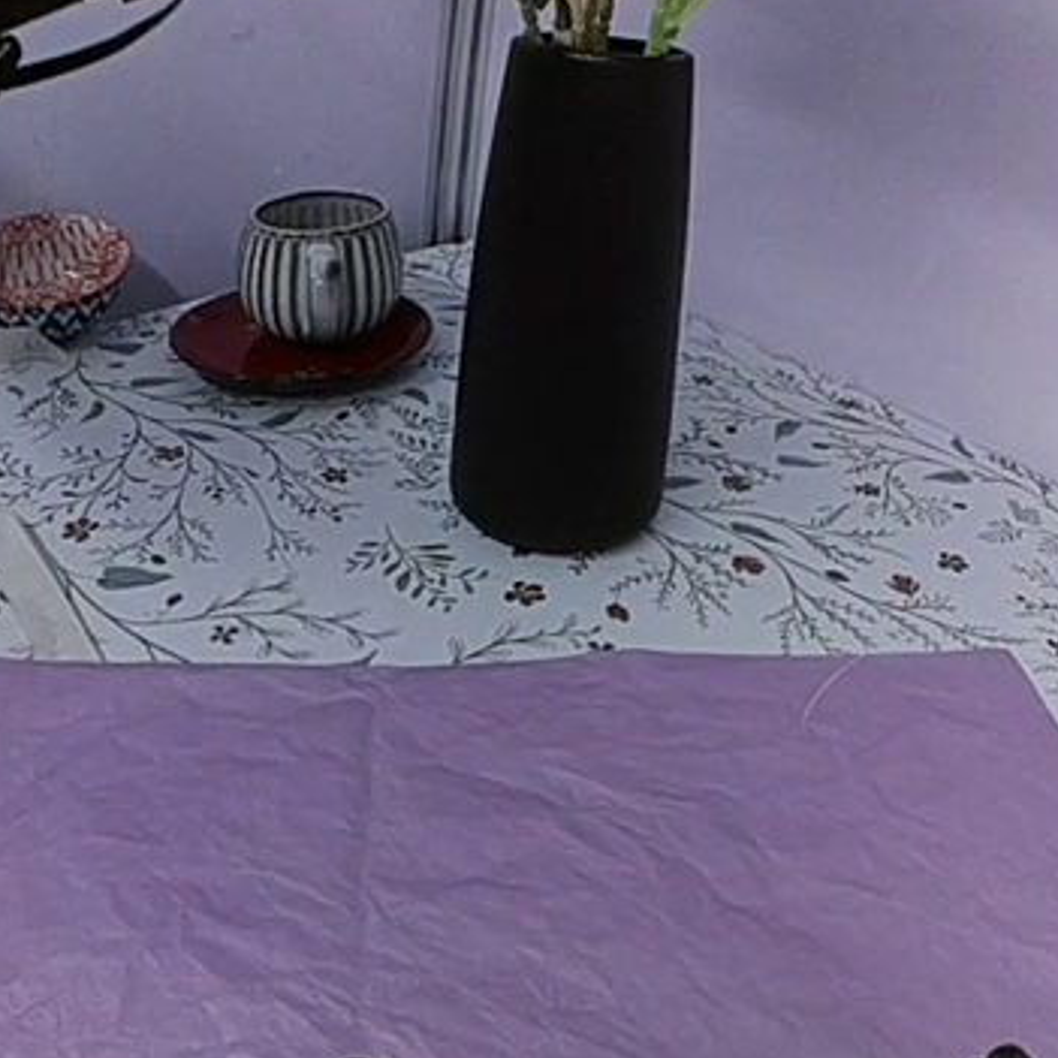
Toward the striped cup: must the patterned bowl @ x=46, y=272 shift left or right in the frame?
right
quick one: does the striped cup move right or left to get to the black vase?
right
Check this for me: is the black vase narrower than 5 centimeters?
no
